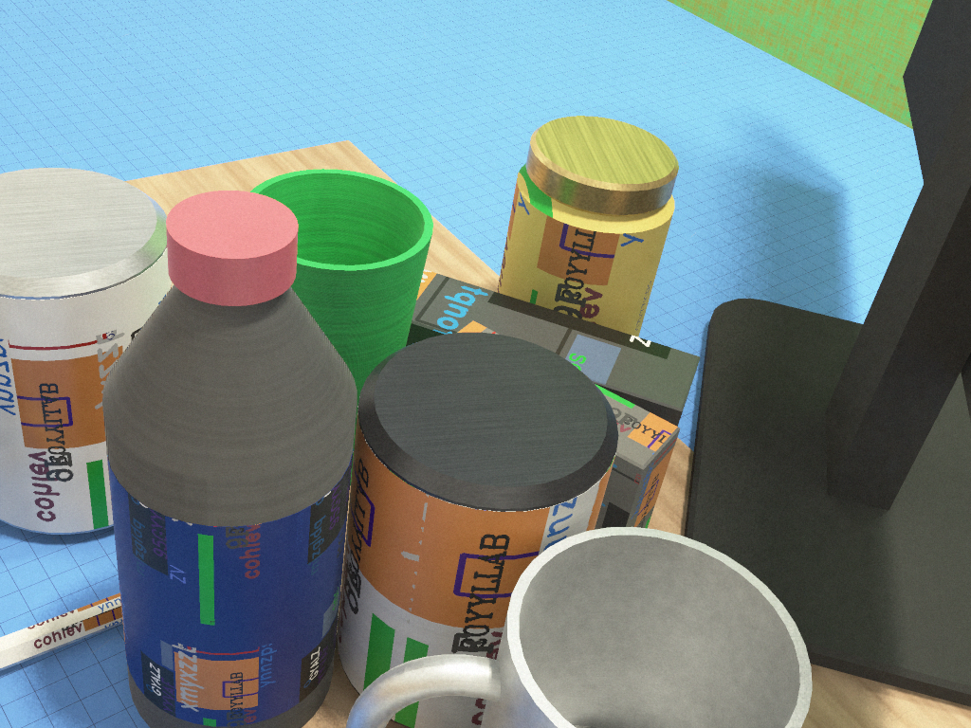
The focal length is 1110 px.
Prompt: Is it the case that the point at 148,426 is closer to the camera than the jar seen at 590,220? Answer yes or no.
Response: Yes.

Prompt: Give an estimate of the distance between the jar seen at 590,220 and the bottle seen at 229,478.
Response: 22.7 cm.

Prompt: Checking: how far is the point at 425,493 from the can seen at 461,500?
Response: 1.0 cm.

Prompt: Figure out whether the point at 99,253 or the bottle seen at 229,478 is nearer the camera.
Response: The bottle seen at 229,478.

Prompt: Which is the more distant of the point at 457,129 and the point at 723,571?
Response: The point at 457,129.

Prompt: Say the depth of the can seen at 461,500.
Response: 28.6 cm.

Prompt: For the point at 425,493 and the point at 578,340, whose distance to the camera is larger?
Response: The point at 578,340.

